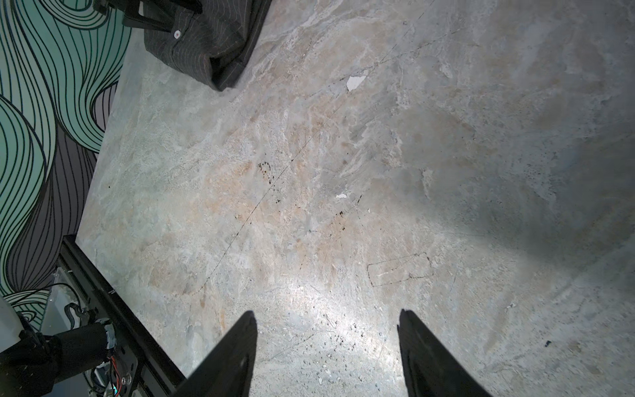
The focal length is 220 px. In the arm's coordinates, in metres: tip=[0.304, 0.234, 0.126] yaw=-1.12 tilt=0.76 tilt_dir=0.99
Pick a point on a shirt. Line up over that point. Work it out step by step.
Shirt: pixel (205, 44)
Going straight down, the gripper lands at: (381, 275)
Gap right in the picture ≈ -0.225 m
Gap up in the picture ≈ 0.282 m
Picture right, in the arm's axes = (cos(yaw), sin(yaw)) = (cos(-1.12), sin(-1.12)) = (0.436, -0.900)
Picture up, in the arm's axes = (-sin(yaw), cos(yaw)) = (0.900, 0.436)
Move = gap right × picture right + gap up × picture up = -0.225 × (0.436, -0.900) + 0.282 × (0.900, 0.436) = (0.156, 0.325) m
Goal = tip + move = (0.304, 0.234) + (0.156, 0.325) = (0.460, 0.559) m
Length of the move = √(0.156² + 0.325²) = 0.361 m
Lined up to begin with (within 0.02 m)? 0.361 ≥ 0.02, so no
